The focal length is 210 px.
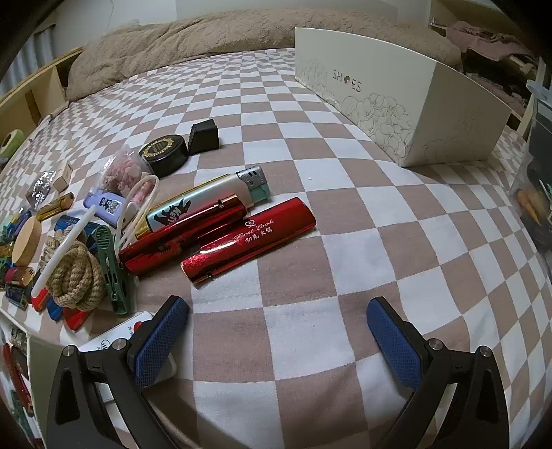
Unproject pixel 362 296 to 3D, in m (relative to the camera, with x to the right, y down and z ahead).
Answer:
(0.045, 0.031, 0.104)

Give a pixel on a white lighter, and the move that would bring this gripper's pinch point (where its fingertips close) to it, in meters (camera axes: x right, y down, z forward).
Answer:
[210, 200], offset (-0.043, -0.059, -0.003)

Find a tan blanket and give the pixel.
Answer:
(193,38)

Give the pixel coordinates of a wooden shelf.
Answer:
(31, 93)

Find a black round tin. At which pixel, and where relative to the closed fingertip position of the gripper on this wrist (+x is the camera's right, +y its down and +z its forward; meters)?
[166,154], offset (-0.095, -0.106, 0.022)

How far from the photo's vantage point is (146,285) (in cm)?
10.7

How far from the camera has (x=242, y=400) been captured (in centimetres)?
7.5

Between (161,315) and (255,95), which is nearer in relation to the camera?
(161,315)

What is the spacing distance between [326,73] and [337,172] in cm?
19.4

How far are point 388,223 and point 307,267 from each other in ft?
0.22

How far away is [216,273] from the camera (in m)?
0.11

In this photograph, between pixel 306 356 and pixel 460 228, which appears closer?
pixel 306 356

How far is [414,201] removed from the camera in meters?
0.15

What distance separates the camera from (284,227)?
4.74 inches

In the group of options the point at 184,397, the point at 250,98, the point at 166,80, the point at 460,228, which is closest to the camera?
the point at 184,397

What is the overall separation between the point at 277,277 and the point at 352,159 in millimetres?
129

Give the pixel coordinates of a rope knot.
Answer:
[74,276]

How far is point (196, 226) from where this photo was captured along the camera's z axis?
0.11m

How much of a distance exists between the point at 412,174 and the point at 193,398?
236 millimetres

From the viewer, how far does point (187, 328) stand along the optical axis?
0.10 metres

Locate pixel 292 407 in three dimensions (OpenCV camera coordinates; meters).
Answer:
(0.006, 0.076, 0.073)

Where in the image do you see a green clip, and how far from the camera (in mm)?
(112,266), 91 mm

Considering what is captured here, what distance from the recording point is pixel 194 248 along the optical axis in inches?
4.71
